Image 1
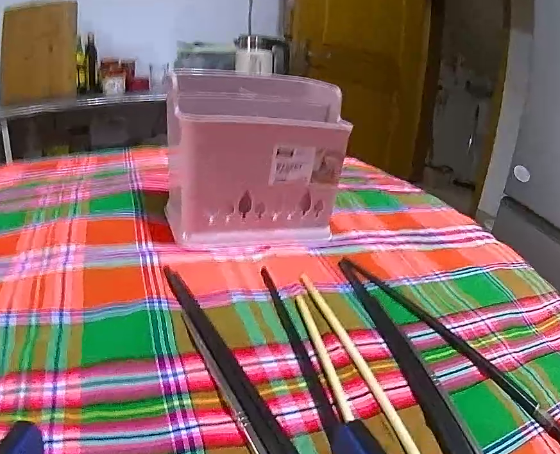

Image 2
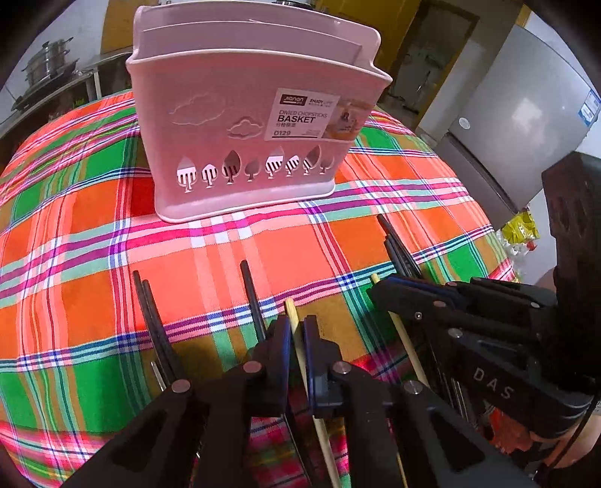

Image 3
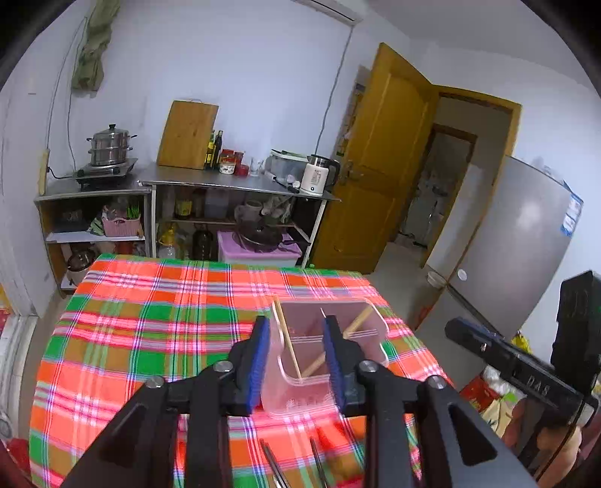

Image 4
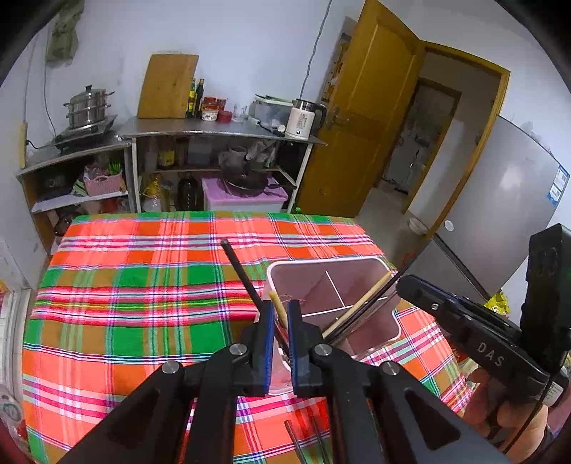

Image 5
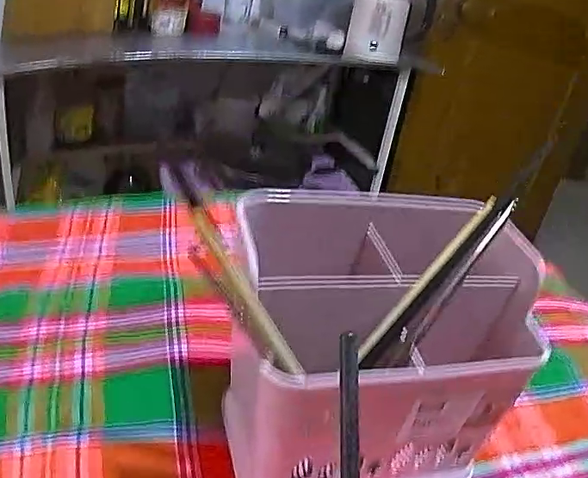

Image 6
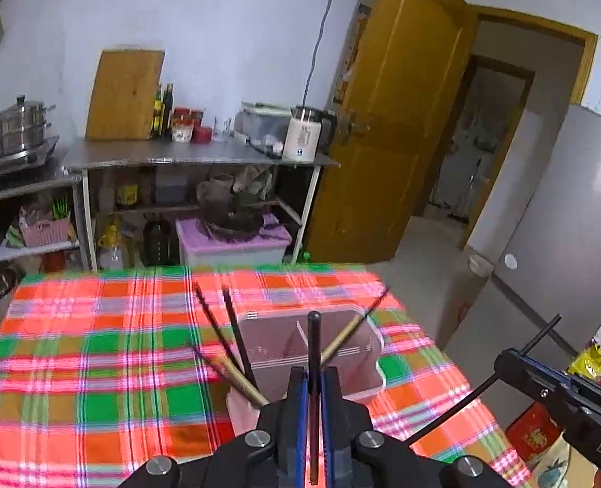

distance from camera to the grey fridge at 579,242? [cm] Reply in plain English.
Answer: Maybe 77.4 cm.
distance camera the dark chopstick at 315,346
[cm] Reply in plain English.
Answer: It's about 10.8 cm away.
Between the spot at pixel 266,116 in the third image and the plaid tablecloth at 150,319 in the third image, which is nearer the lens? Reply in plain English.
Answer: The plaid tablecloth at 150,319 in the third image is closest.
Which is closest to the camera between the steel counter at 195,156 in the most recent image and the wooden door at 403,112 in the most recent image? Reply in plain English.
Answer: the steel counter
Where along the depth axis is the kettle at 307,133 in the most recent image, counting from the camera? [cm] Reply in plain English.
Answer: Close to 134.0 cm.
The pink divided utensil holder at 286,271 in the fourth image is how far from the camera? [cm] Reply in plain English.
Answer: 20.9 cm from the camera.
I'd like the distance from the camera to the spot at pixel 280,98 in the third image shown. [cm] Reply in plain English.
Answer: The spot at pixel 280,98 in the third image shown sits about 132.3 cm away.
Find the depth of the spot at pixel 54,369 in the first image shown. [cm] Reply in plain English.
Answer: Maybe 17.7 cm.
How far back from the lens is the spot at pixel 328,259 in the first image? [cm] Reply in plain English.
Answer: Approximately 33.7 cm.
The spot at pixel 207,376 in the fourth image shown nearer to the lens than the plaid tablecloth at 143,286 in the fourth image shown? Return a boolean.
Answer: true
